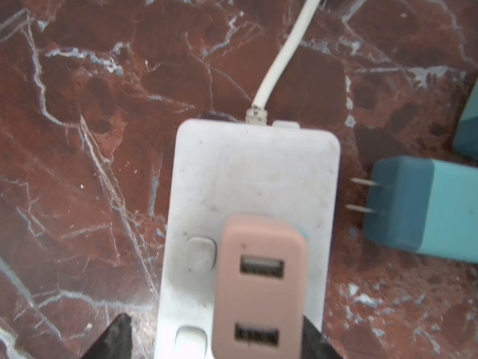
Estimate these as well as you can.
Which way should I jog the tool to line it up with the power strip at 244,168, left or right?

right

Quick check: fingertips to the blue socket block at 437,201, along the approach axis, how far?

Close to 1.4 in.

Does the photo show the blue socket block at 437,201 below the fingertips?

No.

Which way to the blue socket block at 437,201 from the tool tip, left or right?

Right, no doubt.

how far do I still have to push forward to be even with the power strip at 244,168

1.9 in along the approach axis.

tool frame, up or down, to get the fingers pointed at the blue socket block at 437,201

Go up.

